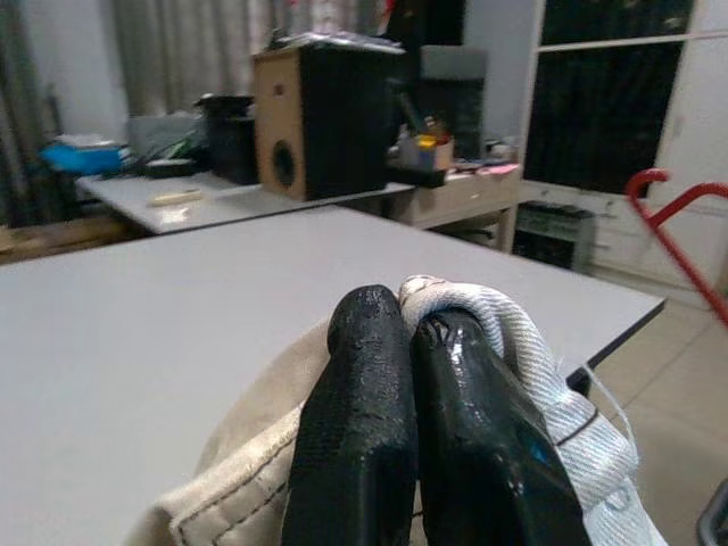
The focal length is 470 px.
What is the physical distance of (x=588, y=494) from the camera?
0.08 metres

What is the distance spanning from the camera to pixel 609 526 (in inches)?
3.38

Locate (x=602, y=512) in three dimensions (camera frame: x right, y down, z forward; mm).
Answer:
(43, 44, 86)

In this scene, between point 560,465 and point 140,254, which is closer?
point 560,465

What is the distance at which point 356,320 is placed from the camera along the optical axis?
8.0cm

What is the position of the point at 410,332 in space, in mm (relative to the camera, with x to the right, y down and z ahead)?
(7, 10, 84)

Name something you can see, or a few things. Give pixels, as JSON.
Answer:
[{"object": "speaker box", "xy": [325, 120]}]

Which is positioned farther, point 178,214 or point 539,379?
point 178,214

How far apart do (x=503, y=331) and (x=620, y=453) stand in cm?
3.2

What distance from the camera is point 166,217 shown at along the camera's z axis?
105.1 cm

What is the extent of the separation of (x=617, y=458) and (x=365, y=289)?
0.187ft

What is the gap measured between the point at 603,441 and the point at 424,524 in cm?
4.2

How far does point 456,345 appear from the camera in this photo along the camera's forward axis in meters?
0.07

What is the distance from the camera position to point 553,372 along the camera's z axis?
8.7cm

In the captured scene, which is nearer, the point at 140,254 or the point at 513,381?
the point at 513,381

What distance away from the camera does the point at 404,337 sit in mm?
78

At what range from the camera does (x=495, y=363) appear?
2.90 inches

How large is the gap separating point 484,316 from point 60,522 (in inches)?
13.94
